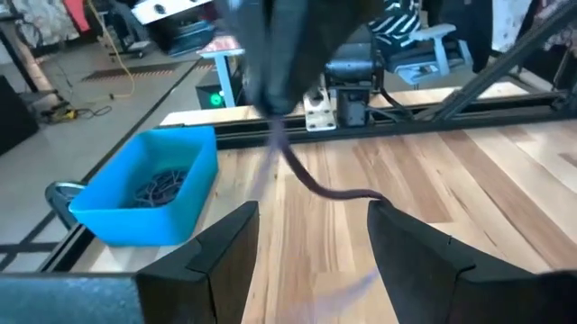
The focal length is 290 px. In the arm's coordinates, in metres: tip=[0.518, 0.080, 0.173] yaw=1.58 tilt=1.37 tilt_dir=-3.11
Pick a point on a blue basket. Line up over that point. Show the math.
Blue basket: pixel (163, 149)
Where the gripper would land: (317, 215)
Gap right in the image ~ -0.237 m
Gap up in the image ~ 0.334 m
Image right, in the arm's axes = (cos(yaw), sin(yaw)) = (cos(1.58), sin(1.58)) = (-0.009, 1.000)
Image up, in the arm's axes = (-sin(yaw), cos(yaw)) = (-1.000, -0.009)
Move = gap right * image right + gap up * image up = -0.237 * (-0.009, 1.000) + 0.334 * (-1.000, -0.009) = (-0.332, -0.240) m
Goal = tip + move = (0.518, 0.080) + (-0.332, -0.240) = (0.186, -0.160) m
Length of the move = sqrt((-0.332)**2 + (-0.240)**2) = 0.410 m
Lined up to begin with (within 0.02 m)? 0.410 >= 0.02, so no
